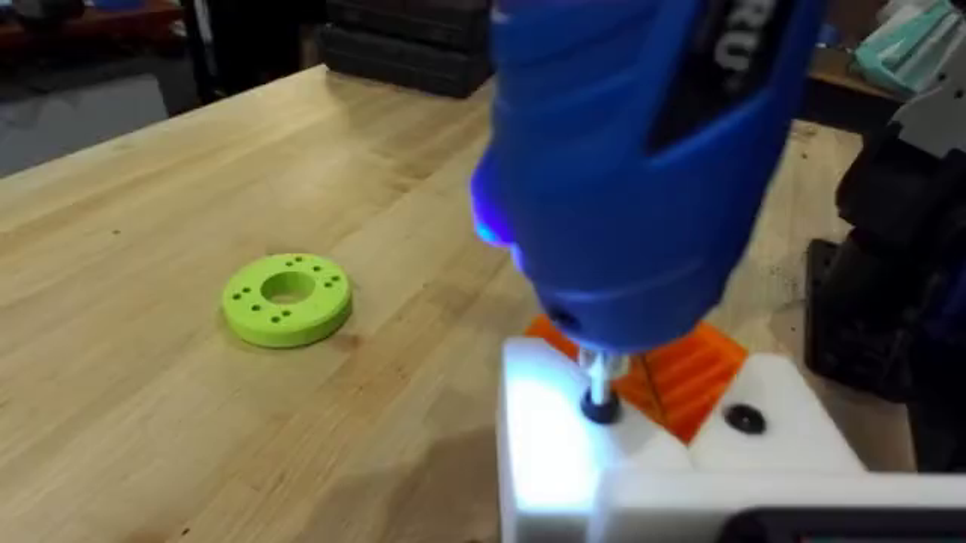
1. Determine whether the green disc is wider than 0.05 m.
yes
